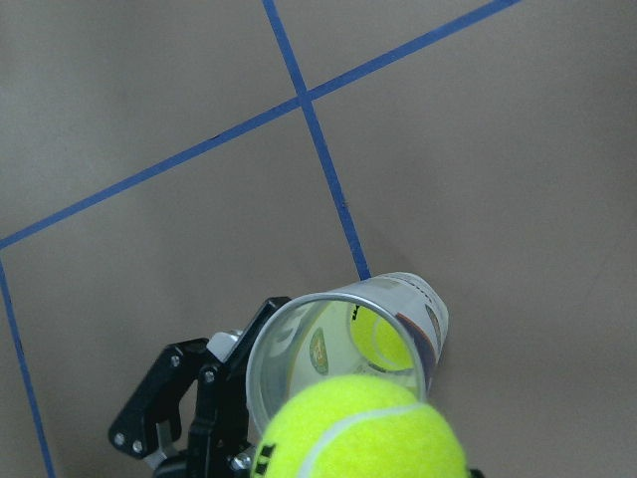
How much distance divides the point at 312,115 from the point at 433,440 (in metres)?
0.33

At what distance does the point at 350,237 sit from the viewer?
15.66 inches

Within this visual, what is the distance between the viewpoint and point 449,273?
0.37 meters

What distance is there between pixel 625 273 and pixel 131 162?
44.8cm

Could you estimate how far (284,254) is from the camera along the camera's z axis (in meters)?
0.42

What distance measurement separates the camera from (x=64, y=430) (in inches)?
19.33

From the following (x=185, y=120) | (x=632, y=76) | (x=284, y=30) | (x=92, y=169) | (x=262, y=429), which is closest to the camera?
(x=262, y=429)

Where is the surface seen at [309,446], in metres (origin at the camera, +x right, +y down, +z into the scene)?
(-0.003, 0.054, 0.119)

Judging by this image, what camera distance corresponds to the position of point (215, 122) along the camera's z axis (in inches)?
17.30

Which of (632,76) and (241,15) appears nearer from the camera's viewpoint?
(632,76)

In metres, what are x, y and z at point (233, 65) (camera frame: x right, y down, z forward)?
(-0.081, -0.163, 0.434)

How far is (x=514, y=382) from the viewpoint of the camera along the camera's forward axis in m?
0.36

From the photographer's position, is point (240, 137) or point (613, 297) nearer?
point (613, 297)

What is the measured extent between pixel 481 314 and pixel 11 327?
50.0 centimetres

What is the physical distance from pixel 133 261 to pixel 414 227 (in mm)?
282

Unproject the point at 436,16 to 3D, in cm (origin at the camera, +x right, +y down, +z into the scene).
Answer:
(9.7, -18.3, 37.9)

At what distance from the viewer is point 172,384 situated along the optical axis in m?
0.22

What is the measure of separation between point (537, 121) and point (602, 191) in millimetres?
71

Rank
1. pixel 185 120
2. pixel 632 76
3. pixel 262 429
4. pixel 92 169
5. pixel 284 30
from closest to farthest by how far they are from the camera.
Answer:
pixel 262 429, pixel 632 76, pixel 284 30, pixel 185 120, pixel 92 169

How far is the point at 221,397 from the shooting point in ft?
0.69

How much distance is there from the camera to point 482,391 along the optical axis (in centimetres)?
36.5

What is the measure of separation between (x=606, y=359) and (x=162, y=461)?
312 millimetres

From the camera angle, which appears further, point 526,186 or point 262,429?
point 526,186
